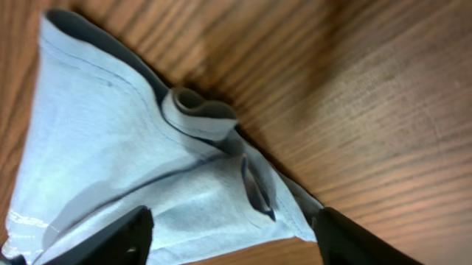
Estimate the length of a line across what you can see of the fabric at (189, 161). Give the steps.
True size ~ 16.4 cm
Edge pixels: (28, 134), (288, 179)
Apparent size = sqrt((288 - 28)**2 + (179 - 134)**2) = 264 px
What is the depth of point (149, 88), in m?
0.105
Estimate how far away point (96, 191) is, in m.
0.171
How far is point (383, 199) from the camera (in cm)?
13.2
